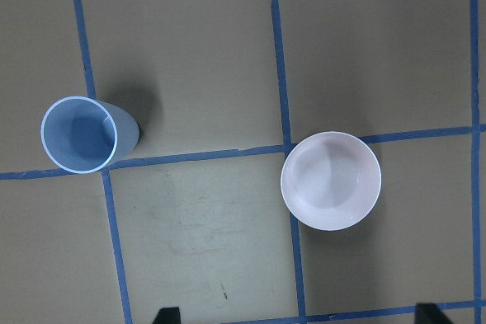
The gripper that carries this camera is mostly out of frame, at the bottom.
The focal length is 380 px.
(1) Robot, how far forward along the gripper's axis is the cup at pixel x=87, y=133 from your fingertips (millimeters)? No need to be exact. Use a full sentence.
Solution: In the gripper's forward direction, the gap from the tips to the cup at pixel x=87, y=133 measures 317 millimeters.
(2) Sideways distance, fingertips to the cup at pixel x=87, y=133 (millimeters)? No need to be exact. Use a full sentence.
Solution: With respect to the gripper tips, the lateral displacement of the cup at pixel x=87, y=133 is 233 millimeters to the left.
(3) wrist camera vertical offset from the gripper's centerline to the cup at pixel x=87, y=133
Use millimeters. No need to be exact. Use a full sentence.
Solution: In the wrist view, the vertical jog that puts the tool tip in line with the cup at pixel x=87, y=133 is 74 millimeters up.
